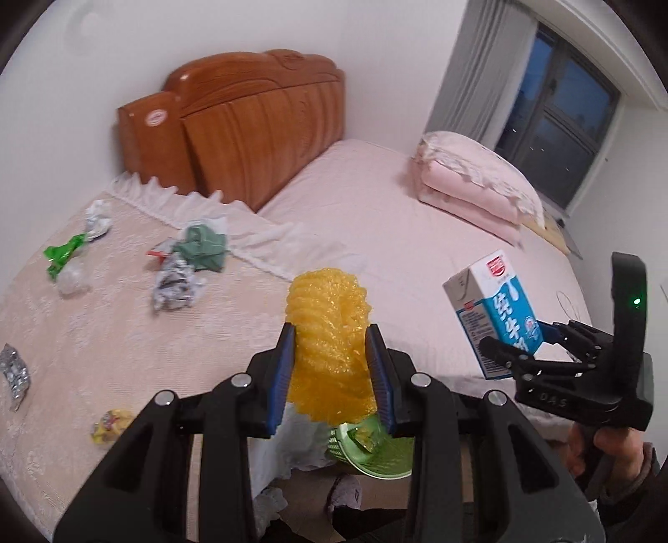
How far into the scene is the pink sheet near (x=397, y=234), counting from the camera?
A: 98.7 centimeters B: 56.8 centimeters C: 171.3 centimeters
A: 98.7 centimeters
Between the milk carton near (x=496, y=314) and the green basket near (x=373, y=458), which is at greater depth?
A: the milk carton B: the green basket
B: the green basket
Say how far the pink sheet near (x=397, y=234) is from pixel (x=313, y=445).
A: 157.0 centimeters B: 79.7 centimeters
B: 79.7 centimeters
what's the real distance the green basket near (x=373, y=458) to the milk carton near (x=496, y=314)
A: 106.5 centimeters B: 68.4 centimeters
B: 68.4 centimeters
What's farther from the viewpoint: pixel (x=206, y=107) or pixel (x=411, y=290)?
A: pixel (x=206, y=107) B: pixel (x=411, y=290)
B: pixel (x=411, y=290)
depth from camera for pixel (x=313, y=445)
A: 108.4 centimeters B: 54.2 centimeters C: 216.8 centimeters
B: 54.2 centimeters
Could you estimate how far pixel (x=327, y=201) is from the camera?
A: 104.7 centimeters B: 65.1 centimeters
A: 104.7 centimeters
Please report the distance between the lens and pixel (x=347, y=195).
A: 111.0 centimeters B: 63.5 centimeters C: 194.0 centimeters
A: 111.0 centimeters
